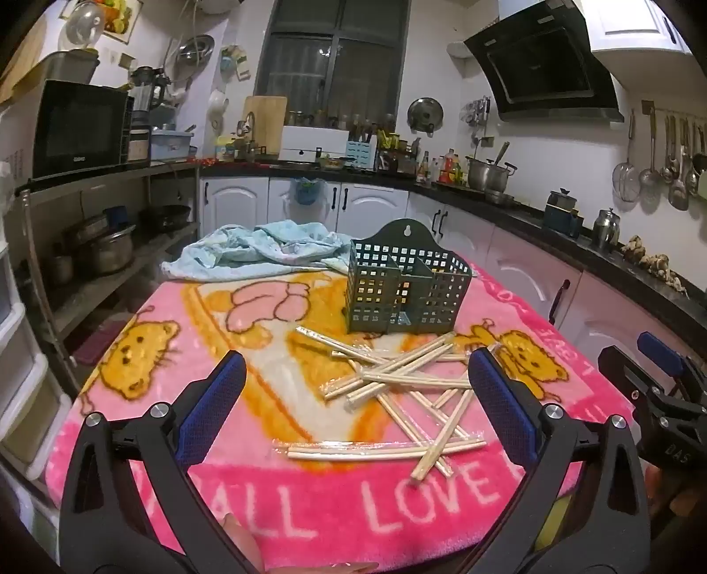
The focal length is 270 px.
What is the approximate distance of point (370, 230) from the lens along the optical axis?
1620mm

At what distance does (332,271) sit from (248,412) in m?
0.386

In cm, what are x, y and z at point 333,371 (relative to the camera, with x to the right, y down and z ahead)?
(-2.4, 11.0, 31.8)

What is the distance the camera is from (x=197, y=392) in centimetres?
7.5

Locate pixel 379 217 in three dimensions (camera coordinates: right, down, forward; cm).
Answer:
(15.5, -37.8, 159.1)

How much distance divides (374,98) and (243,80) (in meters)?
1.052

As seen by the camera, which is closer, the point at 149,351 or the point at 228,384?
the point at 228,384

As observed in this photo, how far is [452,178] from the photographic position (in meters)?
1.666

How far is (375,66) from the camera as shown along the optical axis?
172.2 cm

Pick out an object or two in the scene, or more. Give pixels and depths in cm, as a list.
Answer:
- crumpled blue cloth [256,254]: 56.4 cm

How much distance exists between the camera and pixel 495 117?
4.736 ft

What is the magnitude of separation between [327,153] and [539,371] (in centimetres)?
193.9

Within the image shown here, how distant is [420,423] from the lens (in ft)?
0.833

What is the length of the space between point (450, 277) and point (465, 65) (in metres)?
2.393

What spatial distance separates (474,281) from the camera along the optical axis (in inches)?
24.86

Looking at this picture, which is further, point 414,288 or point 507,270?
point 507,270

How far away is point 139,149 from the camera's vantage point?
70.4cm

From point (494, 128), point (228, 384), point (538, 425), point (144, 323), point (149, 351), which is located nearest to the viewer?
point (538, 425)
